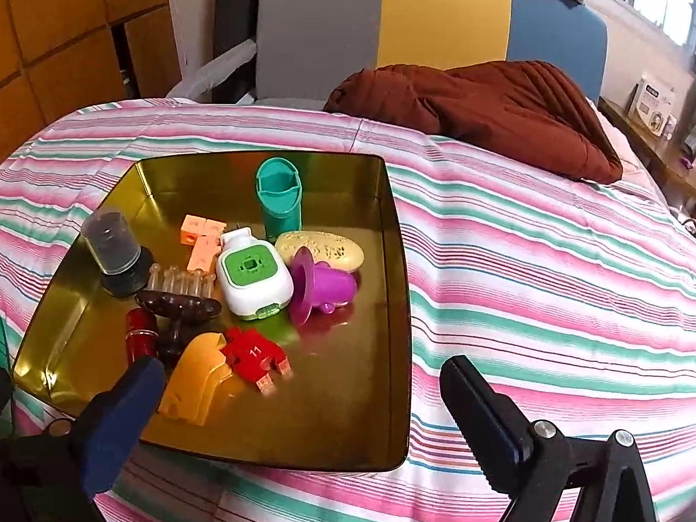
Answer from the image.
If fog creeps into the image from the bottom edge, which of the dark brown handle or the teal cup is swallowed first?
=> The dark brown handle
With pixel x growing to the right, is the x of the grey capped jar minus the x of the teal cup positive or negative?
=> Negative
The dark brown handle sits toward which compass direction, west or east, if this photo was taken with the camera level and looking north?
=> West
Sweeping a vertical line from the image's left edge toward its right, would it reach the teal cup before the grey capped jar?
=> No
